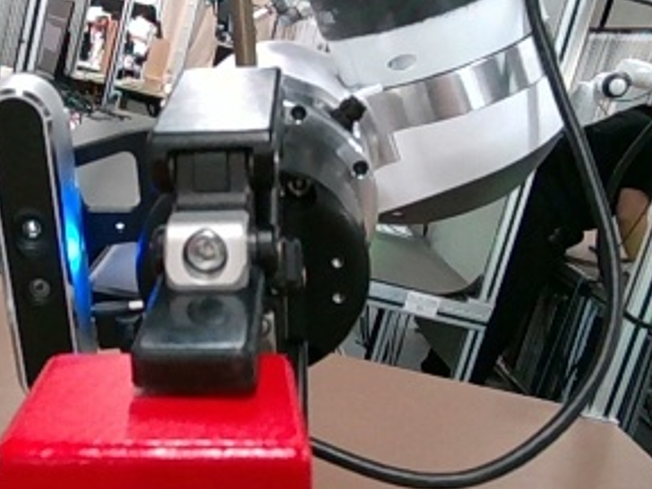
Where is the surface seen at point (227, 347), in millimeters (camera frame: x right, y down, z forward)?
(-17, 18, 153)

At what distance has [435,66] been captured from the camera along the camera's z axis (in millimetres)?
441

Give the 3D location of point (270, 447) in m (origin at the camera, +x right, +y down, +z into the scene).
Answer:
(-0.009, 0.031, 0.135)

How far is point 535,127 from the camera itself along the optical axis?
0.467 m

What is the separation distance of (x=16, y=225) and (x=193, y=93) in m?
0.073

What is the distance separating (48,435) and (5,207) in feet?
0.400

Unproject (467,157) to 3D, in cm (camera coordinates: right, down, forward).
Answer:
(7.1, -4.5, 46.1)

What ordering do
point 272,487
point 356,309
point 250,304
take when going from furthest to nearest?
point 356,309, point 250,304, point 272,487

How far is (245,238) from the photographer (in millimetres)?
169

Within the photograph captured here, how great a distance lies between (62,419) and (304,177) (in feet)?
0.653

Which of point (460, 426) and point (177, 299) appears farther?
point (460, 426)

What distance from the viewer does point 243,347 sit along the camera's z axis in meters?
0.153

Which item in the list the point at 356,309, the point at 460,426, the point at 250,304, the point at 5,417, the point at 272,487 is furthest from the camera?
the point at 460,426

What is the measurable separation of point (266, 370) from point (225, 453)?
1.38 inches

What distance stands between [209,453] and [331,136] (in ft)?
0.774

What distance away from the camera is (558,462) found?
130.0 centimetres

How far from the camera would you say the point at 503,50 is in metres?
0.447

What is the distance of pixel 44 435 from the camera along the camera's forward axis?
0.134 metres

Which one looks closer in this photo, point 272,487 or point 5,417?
point 272,487

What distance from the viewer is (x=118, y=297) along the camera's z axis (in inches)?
10.74

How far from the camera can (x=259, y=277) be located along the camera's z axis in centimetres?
17.6

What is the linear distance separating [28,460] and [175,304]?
45 mm
